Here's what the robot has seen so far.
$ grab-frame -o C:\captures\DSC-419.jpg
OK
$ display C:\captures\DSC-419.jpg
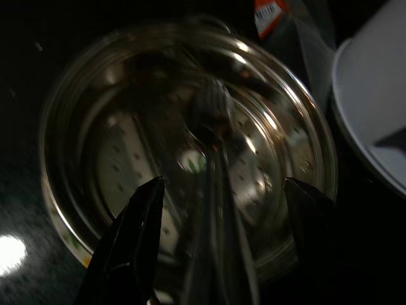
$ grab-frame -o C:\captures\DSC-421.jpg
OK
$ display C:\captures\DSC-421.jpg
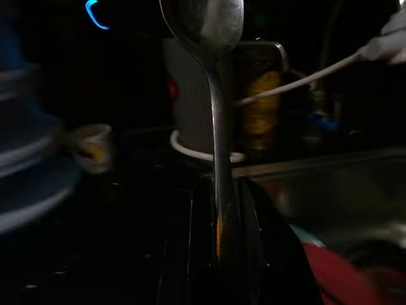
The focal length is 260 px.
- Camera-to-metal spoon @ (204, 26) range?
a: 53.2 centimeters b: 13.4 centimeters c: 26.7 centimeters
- b: 13.4 centimeters
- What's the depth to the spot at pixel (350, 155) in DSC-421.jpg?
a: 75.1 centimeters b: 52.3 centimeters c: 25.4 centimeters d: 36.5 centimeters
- b: 52.3 centimeters
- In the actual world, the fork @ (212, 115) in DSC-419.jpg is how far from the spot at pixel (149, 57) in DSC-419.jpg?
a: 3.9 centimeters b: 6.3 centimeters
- b: 6.3 centimeters
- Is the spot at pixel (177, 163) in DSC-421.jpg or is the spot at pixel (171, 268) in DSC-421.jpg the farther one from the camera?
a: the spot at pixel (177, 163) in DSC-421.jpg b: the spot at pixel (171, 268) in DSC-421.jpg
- a: the spot at pixel (177, 163) in DSC-421.jpg
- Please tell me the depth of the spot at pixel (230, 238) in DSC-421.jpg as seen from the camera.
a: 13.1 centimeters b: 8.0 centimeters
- b: 8.0 centimeters
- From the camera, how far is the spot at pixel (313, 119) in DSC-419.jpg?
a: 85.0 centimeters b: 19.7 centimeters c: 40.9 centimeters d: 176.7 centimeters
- b: 19.7 centimeters
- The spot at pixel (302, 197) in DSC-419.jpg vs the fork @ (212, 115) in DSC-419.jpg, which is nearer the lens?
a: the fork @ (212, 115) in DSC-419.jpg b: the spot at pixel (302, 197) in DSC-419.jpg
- b: the spot at pixel (302, 197) in DSC-419.jpg
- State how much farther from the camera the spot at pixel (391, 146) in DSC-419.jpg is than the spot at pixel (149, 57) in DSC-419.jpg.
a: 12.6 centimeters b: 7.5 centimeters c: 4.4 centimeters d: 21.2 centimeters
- c: 4.4 centimeters
